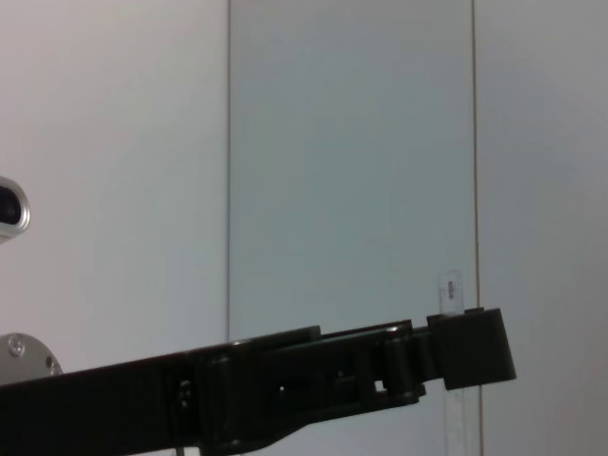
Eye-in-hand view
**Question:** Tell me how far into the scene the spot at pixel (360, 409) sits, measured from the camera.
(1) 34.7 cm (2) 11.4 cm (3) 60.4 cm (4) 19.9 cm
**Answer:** 2

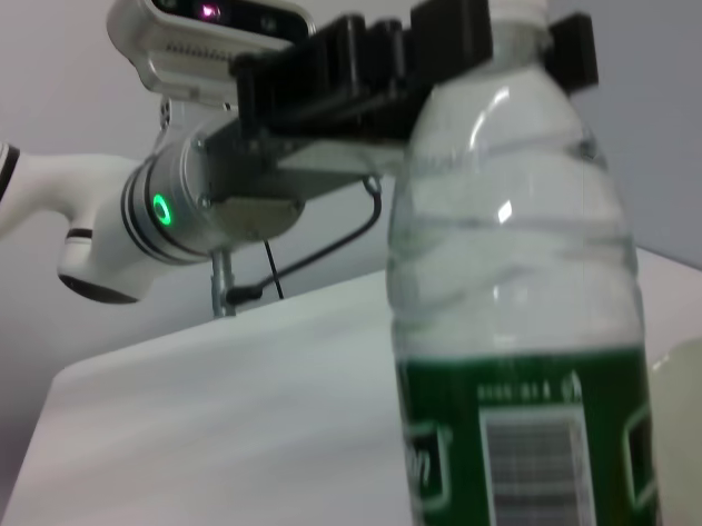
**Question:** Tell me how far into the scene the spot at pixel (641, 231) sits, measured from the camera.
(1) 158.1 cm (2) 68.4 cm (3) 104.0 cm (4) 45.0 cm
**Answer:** 2

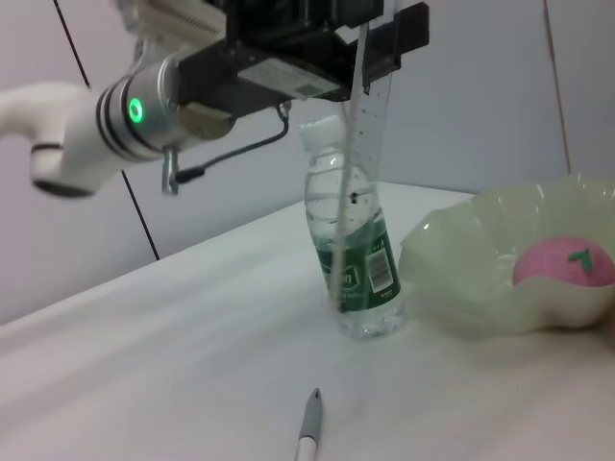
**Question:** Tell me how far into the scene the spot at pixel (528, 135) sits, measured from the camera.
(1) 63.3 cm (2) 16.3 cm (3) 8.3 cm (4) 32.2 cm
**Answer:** 1

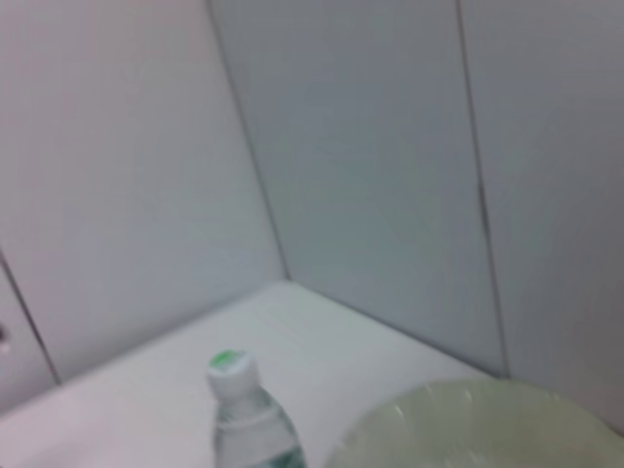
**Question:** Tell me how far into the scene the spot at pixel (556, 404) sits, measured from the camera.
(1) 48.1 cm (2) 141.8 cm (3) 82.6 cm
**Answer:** 1

